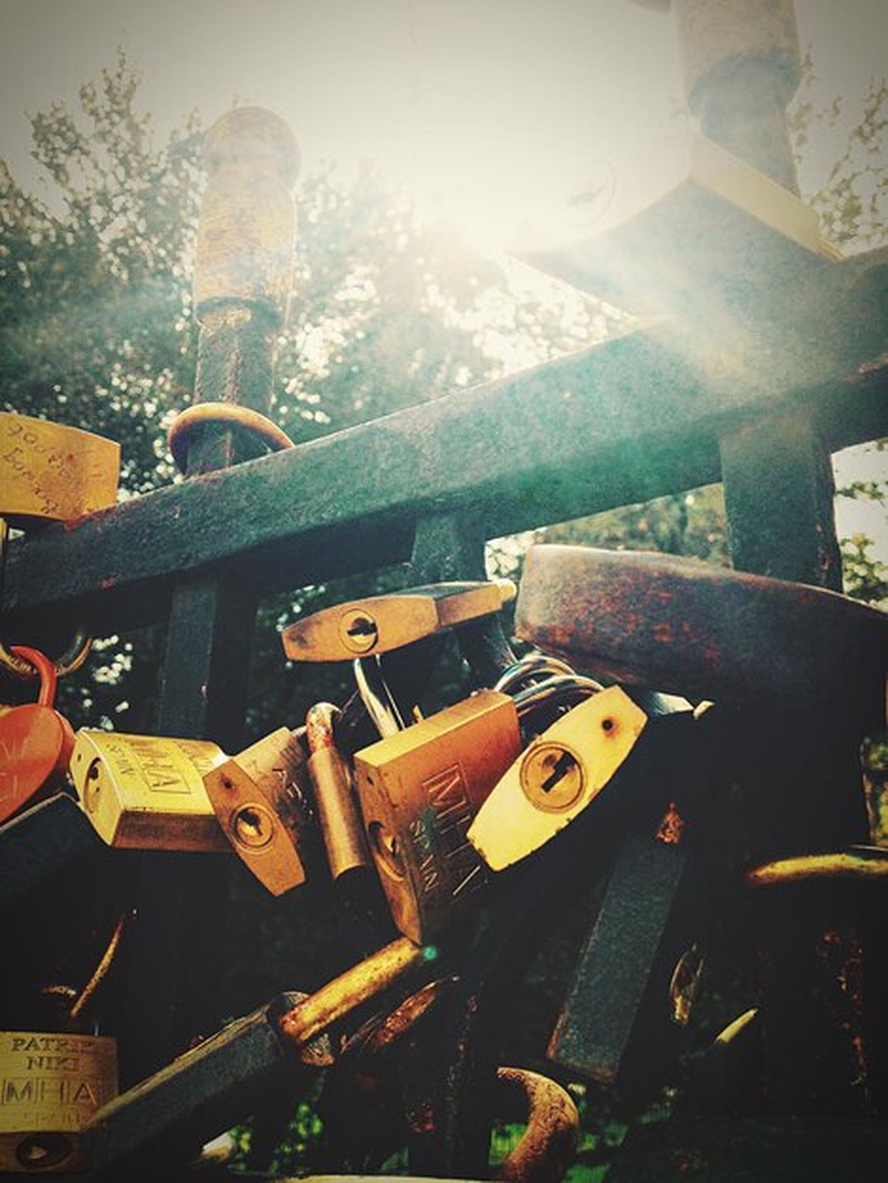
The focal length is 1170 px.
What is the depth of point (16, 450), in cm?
30.8
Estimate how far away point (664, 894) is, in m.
0.173
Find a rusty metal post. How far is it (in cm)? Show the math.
Position in the image: (212, 600)
Endpoints: (144, 1076), (257, 108)
Apparent span = √((257 − 144)² + (1076 − 108)²) = 975 px
Physical span ≈ 23.7 cm
Distance from the camera = focal length × physical span / apparent span = 1170 × 23.7 / 975 = 28.4 cm
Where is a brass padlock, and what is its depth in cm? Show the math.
Position in the image: (433, 805)
Endpoints: (401, 930), (465, 700)
Apparent span = √((465 − 401)² + (930 − 700)²) = 239 px
Physical span ≈ 3.8 cm
Distance from the camera = focal length × physical span / apparent span = 1170 × 3.8 / 239 = 18.6 cm
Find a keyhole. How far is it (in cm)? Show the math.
Position in the image: (550, 777)
Endpoints: (539, 743), (562, 809)
Apparent span = √((562 − 539)² + (809 − 743)²) = 70 px
Physical span ≈ 1.0 cm
Distance from the camera = focal length × physical span / apparent span = 1170 × 1.0 / 70 = 16.7 cm
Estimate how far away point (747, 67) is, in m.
0.244
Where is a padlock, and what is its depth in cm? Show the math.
Position in the image: (237, 1072)
Endpoints: (93, 1166), (429, 951)
Apparent span = √((429 − 93)² + (1166 − 951)²) = 399 px
Physical span ≈ 6.3 cm
Distance from the camera = focal length × physical span / apparent span = 1170 × 6.3 / 399 = 18.5 cm
